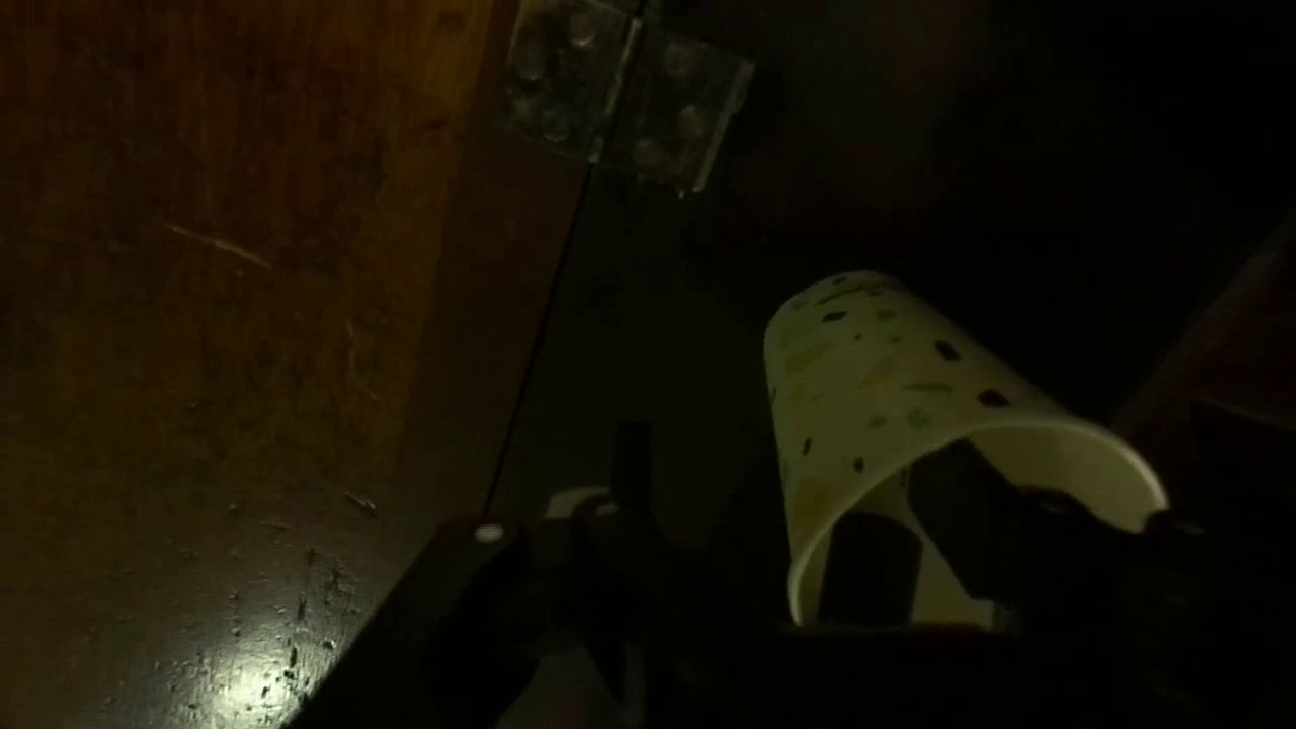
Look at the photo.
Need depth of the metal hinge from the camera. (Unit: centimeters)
21.2 centimeters.
